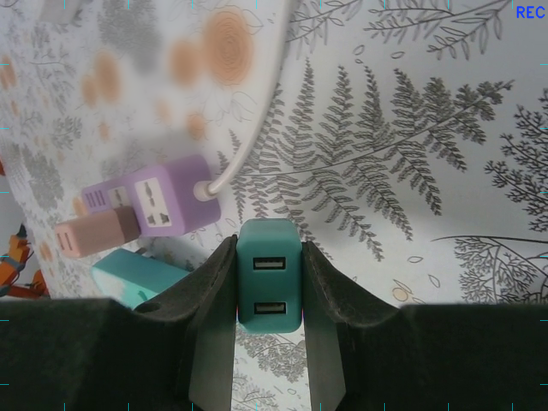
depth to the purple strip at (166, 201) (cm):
21.8
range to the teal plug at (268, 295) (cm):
13.0
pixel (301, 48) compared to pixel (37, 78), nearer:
pixel (301, 48)
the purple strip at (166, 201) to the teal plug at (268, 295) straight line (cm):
11.7
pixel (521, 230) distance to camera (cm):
12.3
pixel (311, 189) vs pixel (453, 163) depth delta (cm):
4.8
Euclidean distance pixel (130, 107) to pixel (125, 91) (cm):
1.3
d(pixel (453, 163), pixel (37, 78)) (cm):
44.1
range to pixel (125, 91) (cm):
26.8
